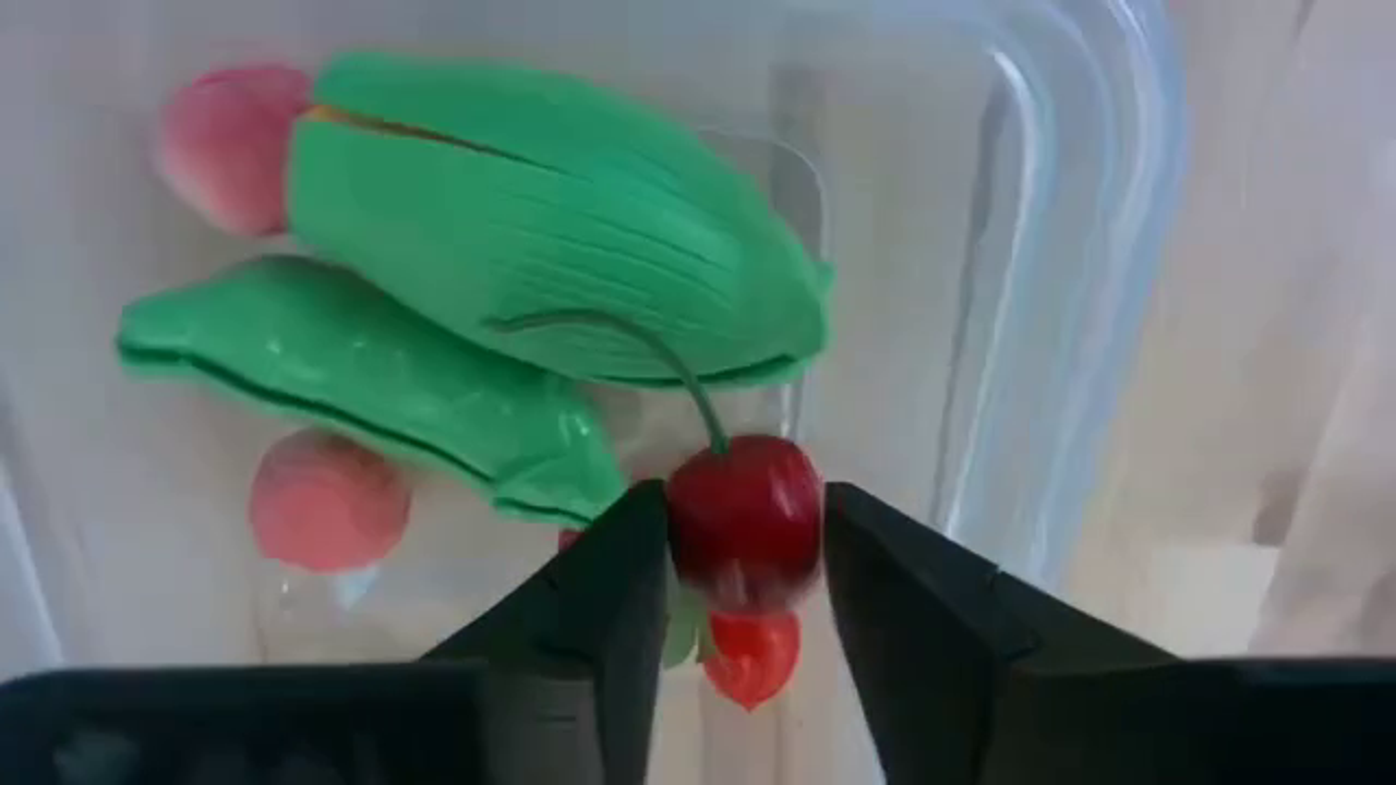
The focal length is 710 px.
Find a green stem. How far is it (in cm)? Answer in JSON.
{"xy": [574, 315], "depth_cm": 12.3}
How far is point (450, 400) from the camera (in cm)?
14.5
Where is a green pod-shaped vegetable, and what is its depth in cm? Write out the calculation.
Pixel: (511, 195)
Edges: (295, 127), (822, 318)
Size in pixels = √((822 - 295)² + (318 - 127)²) = 561 px
True size ≈ 9.3 cm
Depth = focal length × true size / size in pixels = 710 × 9.3 / 561 = 11.8 cm
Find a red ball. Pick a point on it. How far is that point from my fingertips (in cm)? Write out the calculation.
Where the fingertips would meet: pixel (766, 515), depth ≈ 10.9 cm
Red ball: pixel (744, 493), depth ≈ 10.4 cm
Ahead = object depth - fingertip depth = 10.4 - 10.9 = -0.5 cm
Right of the fingertips ≈ -0.4 cm
Down from the fingertips ≈ -0.4 cm
Straight-line distance = √(ahead² + right² + down²) = √((-0.5)² + (-0.4)² + (-0.4)²) = 0.8 cm
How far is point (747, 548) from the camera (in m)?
0.103
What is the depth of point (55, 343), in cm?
17.3
